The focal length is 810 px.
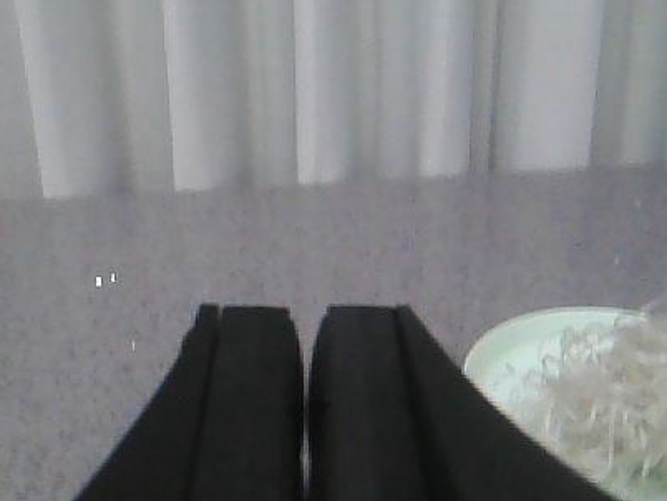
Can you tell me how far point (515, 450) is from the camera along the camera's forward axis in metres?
0.081

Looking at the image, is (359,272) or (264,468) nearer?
(264,468)

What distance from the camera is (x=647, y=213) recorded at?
751mm

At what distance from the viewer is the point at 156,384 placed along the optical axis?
1.772ft

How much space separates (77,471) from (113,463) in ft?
1.391

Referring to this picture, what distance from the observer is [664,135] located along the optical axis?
2.836ft

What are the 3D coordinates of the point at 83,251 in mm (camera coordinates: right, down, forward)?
(-218, 1, 709)

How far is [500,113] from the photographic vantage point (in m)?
0.847

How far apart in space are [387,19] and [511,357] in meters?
0.384

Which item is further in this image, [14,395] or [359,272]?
[359,272]

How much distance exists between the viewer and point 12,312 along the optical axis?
0.623 m

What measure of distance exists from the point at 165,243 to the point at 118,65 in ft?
0.645

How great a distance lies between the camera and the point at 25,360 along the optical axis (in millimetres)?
568

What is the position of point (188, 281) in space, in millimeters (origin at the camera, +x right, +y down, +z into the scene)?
(-117, 25, 656)

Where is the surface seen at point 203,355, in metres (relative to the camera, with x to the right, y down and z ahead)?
(-0.016, 0.013, 0.101)

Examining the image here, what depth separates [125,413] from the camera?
1.687ft

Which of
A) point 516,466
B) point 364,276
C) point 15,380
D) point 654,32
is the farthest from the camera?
point 654,32

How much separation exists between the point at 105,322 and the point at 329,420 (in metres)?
0.543

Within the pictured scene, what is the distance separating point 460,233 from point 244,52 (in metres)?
0.278

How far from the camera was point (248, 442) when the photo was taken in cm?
8.6

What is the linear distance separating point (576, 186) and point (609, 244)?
0.418ft

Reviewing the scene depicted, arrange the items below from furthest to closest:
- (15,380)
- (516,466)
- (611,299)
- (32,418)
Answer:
(611,299) → (15,380) → (32,418) → (516,466)

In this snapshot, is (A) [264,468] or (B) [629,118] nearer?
(A) [264,468]
